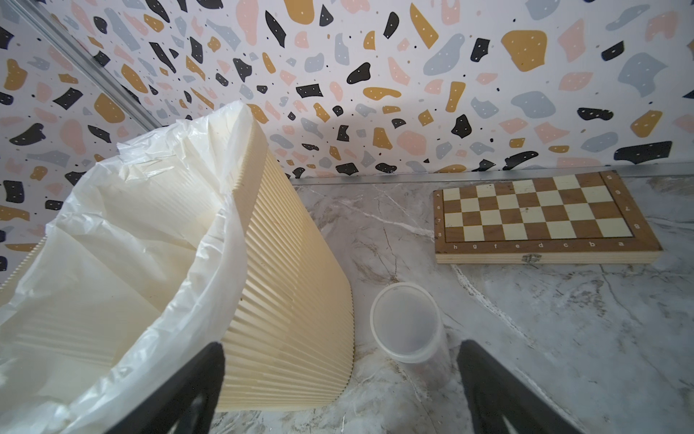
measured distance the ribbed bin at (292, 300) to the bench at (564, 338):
31.8 cm.
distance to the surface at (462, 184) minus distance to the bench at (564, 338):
17.1 cm.
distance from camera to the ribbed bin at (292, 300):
21.1 cm.
